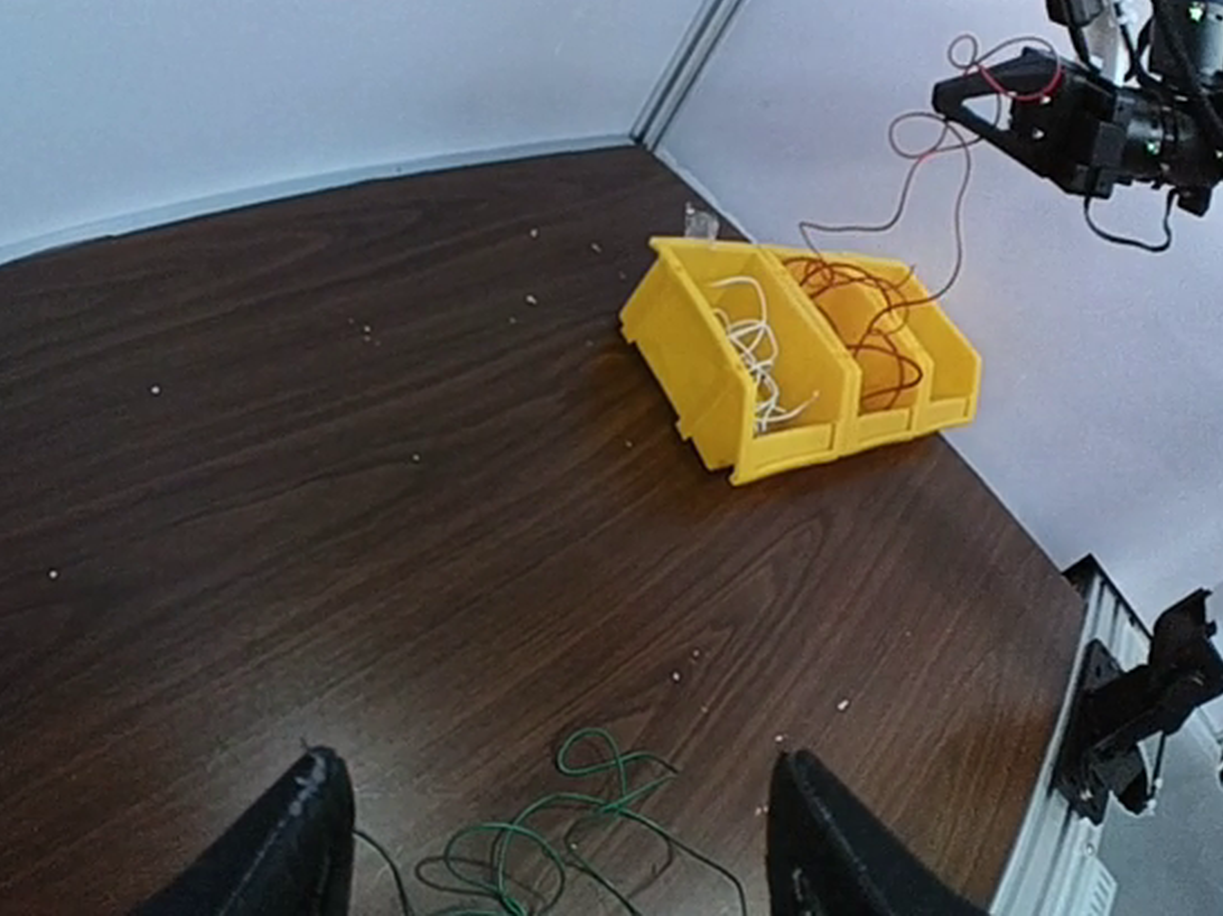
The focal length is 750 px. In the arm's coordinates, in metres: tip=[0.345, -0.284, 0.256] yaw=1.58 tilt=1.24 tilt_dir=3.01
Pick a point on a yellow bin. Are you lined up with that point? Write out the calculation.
Yellow bin: pixel (670, 312)
Where the gripper would land if it went straight down: (338, 914)
Offset right in the picture ≈ 0.155 m
Offset up in the picture ≈ 0.383 m
Picture right, in the arm's axes = (cos(yaw), sin(yaw)) = (cos(1.58), sin(1.58)) = (-0.009, 1.000)
Picture up, in the arm's axes = (-sin(yaw), cos(yaw)) = (-1.000, -0.009)
Move = offset right × picture right + offset up × picture up = 0.155 × (-0.009, 1.000) + 0.383 × (-1.000, -0.009) = (-0.384, 0.152) m
New position = tip + move = (0.345, -0.284) + (-0.384, 0.152) = (-0.039, -0.132) m
Length of the move = √((-0.384)² + 0.152²) = 0.413 m
Lined up (within 0.02 m)? 0.413 ≥ 0.02, so no
